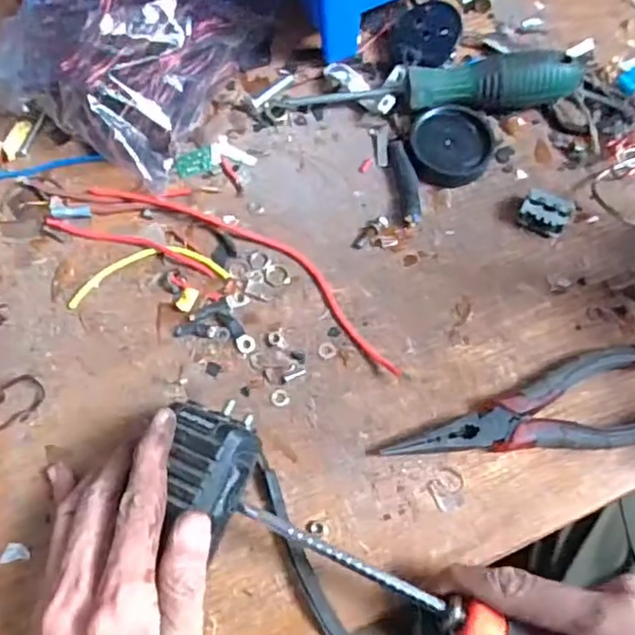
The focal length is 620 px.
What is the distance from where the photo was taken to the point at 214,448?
0.955 feet

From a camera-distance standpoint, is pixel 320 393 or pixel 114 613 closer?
pixel 114 613

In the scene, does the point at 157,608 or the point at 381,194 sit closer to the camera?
the point at 157,608

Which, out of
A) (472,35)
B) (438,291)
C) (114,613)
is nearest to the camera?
(114,613)

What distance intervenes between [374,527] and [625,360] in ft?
0.54

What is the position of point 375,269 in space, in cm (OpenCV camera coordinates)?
(3.5, -2.9, 37.6)

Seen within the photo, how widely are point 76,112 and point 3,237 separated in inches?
3.55

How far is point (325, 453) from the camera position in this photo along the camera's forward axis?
0.34 meters

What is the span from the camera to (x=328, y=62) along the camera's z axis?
1.381 feet

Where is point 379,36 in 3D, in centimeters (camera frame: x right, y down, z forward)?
(4.3, -19.5, 43.2)

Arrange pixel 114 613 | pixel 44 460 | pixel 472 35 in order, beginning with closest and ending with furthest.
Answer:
pixel 114 613, pixel 44 460, pixel 472 35

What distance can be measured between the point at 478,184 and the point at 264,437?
0.681ft

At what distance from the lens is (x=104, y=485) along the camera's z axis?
294 millimetres

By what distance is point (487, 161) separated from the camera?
1.310 feet

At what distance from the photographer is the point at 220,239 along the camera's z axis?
1.243 ft

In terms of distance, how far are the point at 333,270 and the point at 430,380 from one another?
0.09 meters

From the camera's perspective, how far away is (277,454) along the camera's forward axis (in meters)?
0.34

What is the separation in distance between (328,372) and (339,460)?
0.161ft

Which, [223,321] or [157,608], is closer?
[157,608]

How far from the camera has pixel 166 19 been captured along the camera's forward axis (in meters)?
0.37

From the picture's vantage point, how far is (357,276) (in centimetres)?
37.4

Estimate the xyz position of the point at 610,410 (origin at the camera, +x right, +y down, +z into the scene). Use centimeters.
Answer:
(16.3, 5.2, 34.7)

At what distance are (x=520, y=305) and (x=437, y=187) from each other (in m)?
0.09
